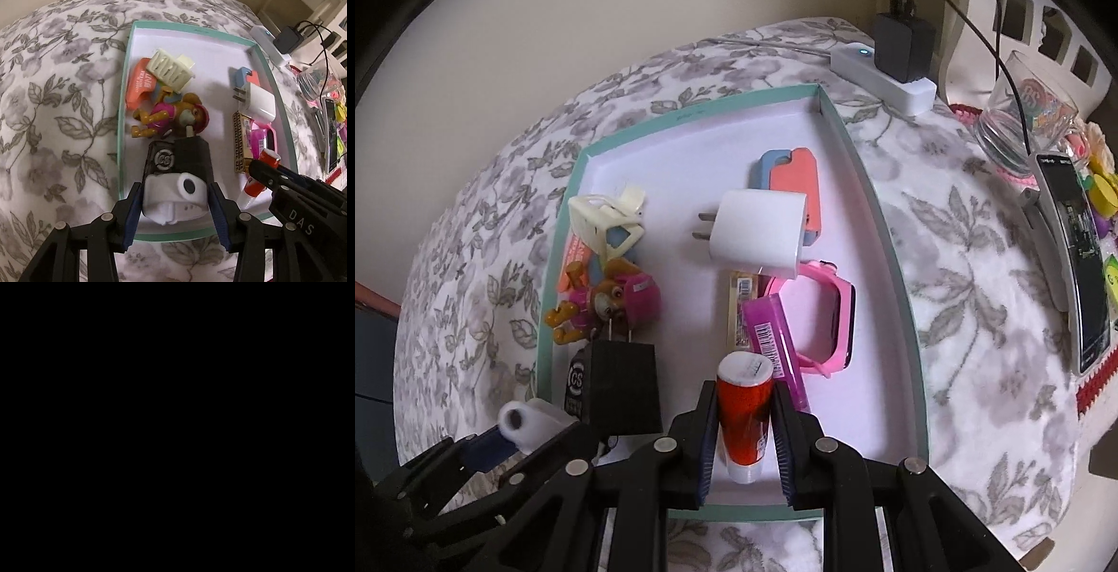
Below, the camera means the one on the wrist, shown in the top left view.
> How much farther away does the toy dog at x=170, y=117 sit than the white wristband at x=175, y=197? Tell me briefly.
Roughly 5.7 cm farther from the camera.
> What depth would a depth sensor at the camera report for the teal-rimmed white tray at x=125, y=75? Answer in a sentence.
The teal-rimmed white tray at x=125, y=75 sits about 17.1 cm away.
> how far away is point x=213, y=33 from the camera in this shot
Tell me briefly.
Close to 23.1 cm.
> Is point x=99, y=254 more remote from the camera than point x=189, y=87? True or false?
False.
